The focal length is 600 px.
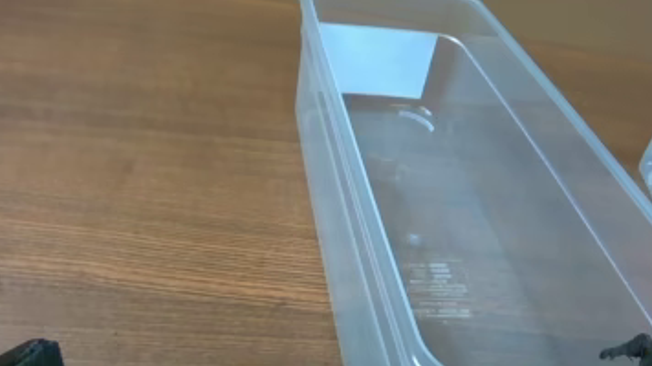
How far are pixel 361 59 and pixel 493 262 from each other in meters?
0.179

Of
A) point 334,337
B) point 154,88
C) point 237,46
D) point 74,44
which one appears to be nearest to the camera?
point 334,337

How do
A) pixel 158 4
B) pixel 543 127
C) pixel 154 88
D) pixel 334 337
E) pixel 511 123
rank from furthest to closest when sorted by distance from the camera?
pixel 158 4, pixel 154 88, pixel 511 123, pixel 543 127, pixel 334 337

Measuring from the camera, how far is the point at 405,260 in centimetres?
34.2

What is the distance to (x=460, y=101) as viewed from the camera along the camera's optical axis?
0.440 meters

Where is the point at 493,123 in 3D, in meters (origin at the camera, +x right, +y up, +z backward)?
(0.113, 0.040, -0.395)

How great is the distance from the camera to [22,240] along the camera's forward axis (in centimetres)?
31.1

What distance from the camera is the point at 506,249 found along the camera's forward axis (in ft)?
1.185

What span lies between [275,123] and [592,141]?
0.219 meters

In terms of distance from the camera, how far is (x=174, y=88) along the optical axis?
443 mm

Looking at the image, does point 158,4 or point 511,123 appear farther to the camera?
point 158,4

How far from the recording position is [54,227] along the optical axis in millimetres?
321

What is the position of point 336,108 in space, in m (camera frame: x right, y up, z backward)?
(0.005, 0.034, -0.275)

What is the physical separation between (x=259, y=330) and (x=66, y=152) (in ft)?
0.567

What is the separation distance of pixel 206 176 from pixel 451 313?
16.8 centimetres

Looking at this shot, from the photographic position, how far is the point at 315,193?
361mm

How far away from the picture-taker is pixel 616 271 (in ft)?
0.894

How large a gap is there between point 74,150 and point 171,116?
0.071m

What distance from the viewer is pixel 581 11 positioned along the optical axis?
600 millimetres

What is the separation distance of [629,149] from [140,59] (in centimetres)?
40.3

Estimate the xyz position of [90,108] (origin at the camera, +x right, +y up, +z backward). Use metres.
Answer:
(-0.159, 0.050, -0.406)

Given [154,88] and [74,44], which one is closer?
[154,88]

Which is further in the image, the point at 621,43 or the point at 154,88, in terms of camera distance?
the point at 621,43
